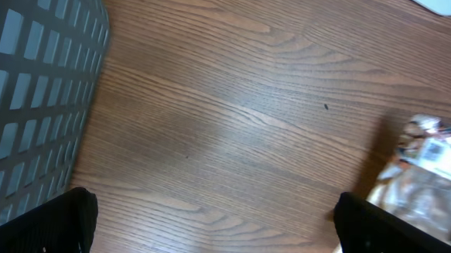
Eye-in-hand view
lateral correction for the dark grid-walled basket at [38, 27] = left
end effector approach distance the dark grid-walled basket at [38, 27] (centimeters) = 11.8
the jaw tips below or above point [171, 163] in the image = below
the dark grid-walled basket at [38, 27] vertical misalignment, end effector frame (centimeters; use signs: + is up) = 5.0
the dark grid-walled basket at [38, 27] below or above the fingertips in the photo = above
